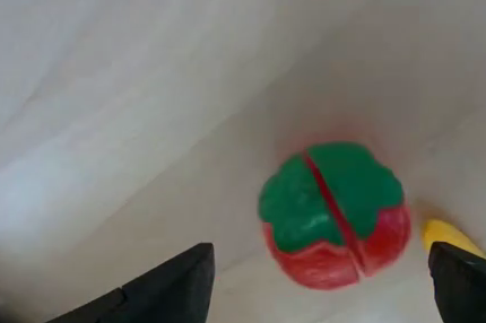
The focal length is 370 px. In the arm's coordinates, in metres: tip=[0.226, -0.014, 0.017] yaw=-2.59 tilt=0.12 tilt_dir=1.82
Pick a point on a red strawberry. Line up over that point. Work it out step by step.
Red strawberry: at (333, 217)
Where the gripper would land: (311, 251)
Offset right in the image ≈ 0.007 m
Offset up in the image ≈ 0.011 m
Image right, in the arm's axes = (cos(yaw), sin(yaw)) = (cos(-2.59), sin(-2.59)) = (-0.852, -0.524)
Image up, in the arm's axes = (-sin(yaw), cos(yaw)) = (0.524, -0.852)
Move = offset right · image right + offset up · image up = 0.007 · (-0.852, -0.524) + 0.011 · (0.524, -0.852) = (0.000, -0.013) m
Target = tip + move = (0.226, -0.014) + (0.000, -0.013) = (0.226, -0.027) m
Distance to move = √(0.000² + (-0.013)²) = 0.013 m
Lined up to begin with (within 0.02 m)? 0.013 < 0.02, so yes
